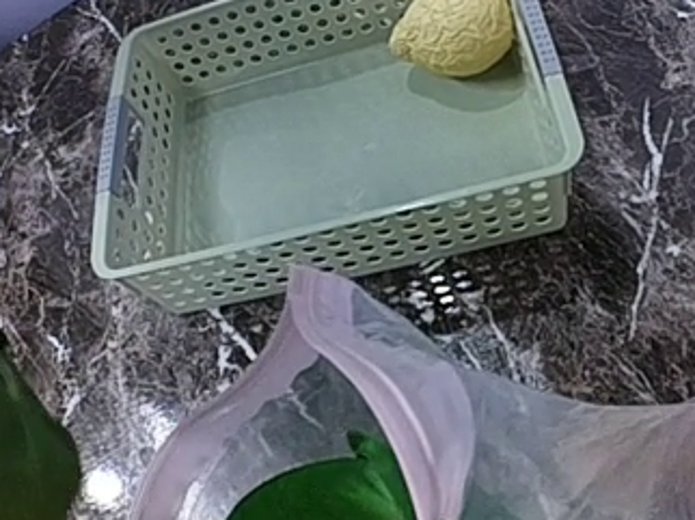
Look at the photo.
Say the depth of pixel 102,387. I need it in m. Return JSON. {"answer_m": 0.495}
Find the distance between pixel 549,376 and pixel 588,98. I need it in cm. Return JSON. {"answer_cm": 19.7}
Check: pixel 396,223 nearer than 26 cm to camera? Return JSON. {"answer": false}
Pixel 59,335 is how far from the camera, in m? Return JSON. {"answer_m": 0.526}
